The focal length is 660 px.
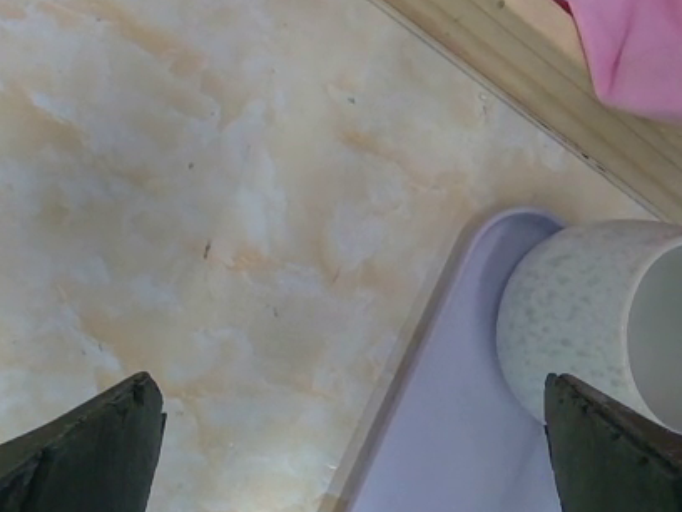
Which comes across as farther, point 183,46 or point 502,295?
point 502,295

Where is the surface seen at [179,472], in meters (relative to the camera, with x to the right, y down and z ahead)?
(-0.064, 0.086, 0.255)

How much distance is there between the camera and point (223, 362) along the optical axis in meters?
0.264

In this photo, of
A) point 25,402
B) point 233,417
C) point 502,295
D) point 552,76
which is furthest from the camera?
point 502,295

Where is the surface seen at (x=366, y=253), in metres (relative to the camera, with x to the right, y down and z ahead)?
(0.011, -0.001, 0.289)

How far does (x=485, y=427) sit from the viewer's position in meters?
0.301

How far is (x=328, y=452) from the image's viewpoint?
27.6 centimetres

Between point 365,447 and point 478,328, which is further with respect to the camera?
point 478,328

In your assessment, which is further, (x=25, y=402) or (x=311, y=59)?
(x=311, y=59)

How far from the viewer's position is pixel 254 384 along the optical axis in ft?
0.879

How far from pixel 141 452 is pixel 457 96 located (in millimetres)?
232

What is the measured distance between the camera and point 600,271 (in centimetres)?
25.8

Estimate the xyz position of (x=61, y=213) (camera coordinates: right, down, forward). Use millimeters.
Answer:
(-105, -16, 248)

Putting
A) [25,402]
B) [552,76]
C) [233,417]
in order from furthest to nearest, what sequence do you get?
[552,76], [233,417], [25,402]

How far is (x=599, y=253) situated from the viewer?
266 millimetres

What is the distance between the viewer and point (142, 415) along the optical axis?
0.135 meters

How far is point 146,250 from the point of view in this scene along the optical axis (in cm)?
25.8

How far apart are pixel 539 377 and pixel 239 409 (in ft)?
0.410

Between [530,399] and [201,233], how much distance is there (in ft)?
0.516

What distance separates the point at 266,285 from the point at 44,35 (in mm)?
126

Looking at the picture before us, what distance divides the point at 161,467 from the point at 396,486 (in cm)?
10.3

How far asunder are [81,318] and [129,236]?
3.6cm

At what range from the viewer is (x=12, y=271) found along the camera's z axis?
241 millimetres
